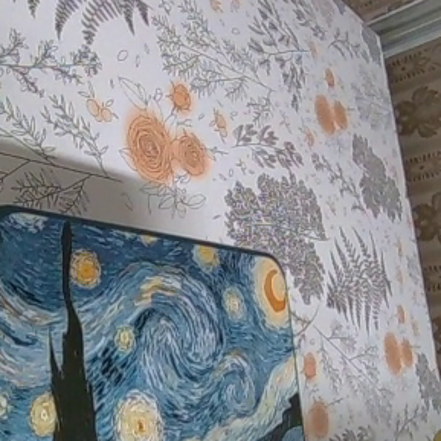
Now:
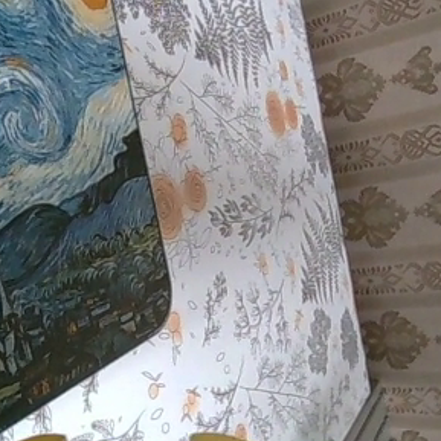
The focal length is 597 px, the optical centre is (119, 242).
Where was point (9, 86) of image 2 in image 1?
[231, 368]
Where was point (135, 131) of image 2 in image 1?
[296, 394]
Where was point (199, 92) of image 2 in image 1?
[327, 334]
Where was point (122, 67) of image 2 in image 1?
[291, 349]
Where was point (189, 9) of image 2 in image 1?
[324, 267]
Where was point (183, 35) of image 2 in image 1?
[318, 288]
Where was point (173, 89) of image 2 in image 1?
[307, 332]
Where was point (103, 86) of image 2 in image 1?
[279, 362]
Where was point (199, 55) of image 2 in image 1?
[329, 304]
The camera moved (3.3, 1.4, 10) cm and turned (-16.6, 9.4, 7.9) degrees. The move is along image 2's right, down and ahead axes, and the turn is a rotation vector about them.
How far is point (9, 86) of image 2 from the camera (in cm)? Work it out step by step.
In image 1: (231, 368)
Lens distortion: small
Without the rotation = (231, 368) rotated by (16.6, -9.4, -7.9) degrees = (134, 183)
Shift in x = 134 - 9 = 125 px
Pixels from centre = 134 - 119 = 15 px
Depth = (focal length · move right - pixels from centre · move ahead) / shift = (597 · 3.3 - 15 · 10) / 125 = (1970.1 - 150) / 125 = 1820.1 / 125 = 14.6 cm
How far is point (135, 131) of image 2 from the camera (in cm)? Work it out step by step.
In image 1: (296, 394)
Lens distortion: small
Without the rotation = (296, 394) rotated by (16.6, -9.4, -7.9) degrees = (196, 198)
Shift in y = 198 - 131 = 67 px
Pixels from centre = 198 - 242 = -44 px
Depth = (focal length · move down - pixels from centre · move ahead) / shift = (597 · 1.4 - (-44) · 10) / 67 = (835.8 - (-440)) / 67 = 1275.8 / 67 = 19.0 cm
